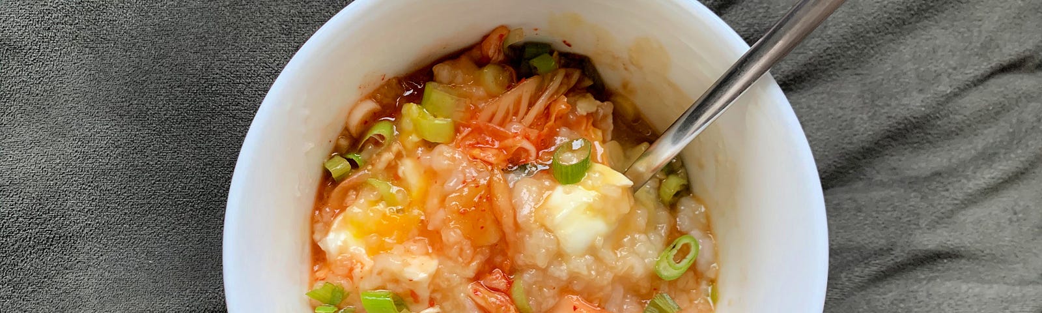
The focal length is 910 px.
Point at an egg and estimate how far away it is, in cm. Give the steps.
Location: (586, 208)
Edge pixels: (552, 233), (628, 178)
Span in the image = sqrt((628 - 552)**2 + (233 - 178)**2) = 94 px
Real span ~ 2.7 cm
Distance from the camera = focal length * real span / span in the image = 910 * 2.7 / 94 = 26.1 cm
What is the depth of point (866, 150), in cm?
31.6
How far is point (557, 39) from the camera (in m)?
0.28
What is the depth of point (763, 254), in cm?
26.7
